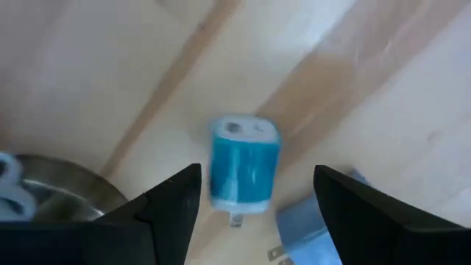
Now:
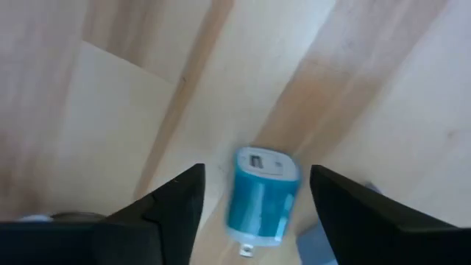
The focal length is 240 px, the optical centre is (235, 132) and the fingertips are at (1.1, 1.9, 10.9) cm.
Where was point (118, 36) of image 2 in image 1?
out of view
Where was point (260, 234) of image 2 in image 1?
[242, 201]
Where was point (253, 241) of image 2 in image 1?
[237, 209]
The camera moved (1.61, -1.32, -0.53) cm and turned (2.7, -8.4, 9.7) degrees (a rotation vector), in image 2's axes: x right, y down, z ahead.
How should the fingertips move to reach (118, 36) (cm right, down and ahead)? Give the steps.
Same point in image 1: out of view, so can't triangulate
Depth ≈ 9.7 cm
Right of the camera = (x − centre x) × depth ÷ focal length = (118 − 235) × 9.7 ÷ 240 = -4.7 cm
Down from the camera = (y − centre y) × depth ÷ focal length = (36 − 132) × 9.7 ÷ 240 = -3.9 cm
Offset = (right, down, depth) − fingertips = (-4.7, -3.9, 9.7) − (1.1, 1.9, 10.9) = (-5.8, -5.8, -1.2) cm
If I closed now, would that point be between the fingertips? no
